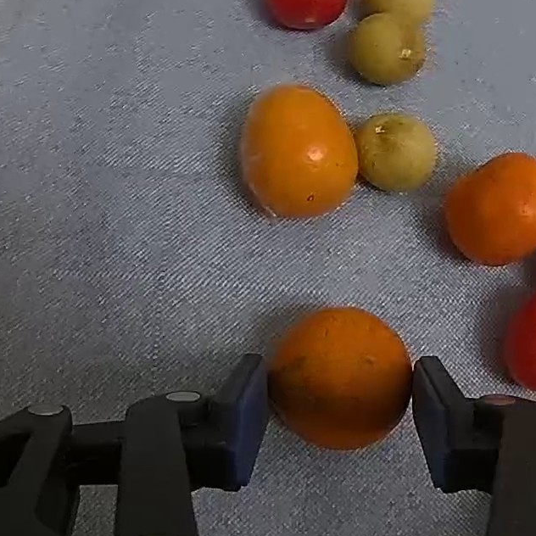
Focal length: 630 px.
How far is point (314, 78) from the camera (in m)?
0.227
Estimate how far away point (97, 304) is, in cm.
17.7
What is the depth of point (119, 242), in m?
0.186
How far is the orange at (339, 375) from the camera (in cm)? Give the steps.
Real size ≈ 3.4 cm
Edges: (339, 307), (339, 449)
Apparent size = 449 − 307 = 142 px
Depth = focal length × real size ÷ apparent size = 630 × 3.4 ÷ 142 = 15.1 cm
